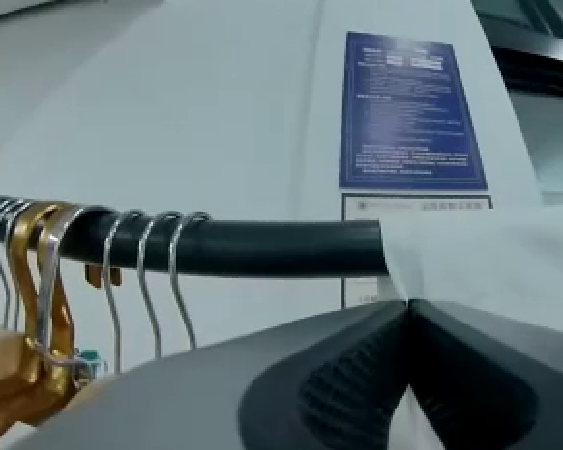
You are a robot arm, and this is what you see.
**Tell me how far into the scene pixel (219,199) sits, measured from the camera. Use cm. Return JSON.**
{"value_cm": 57.2}

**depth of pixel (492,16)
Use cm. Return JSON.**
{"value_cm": 131.9}

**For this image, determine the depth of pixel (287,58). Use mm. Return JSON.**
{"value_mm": 664}

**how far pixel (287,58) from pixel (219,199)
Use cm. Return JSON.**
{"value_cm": 37.9}

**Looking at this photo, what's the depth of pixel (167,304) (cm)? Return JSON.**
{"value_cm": 52.9}

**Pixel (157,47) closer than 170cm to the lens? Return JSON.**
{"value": true}

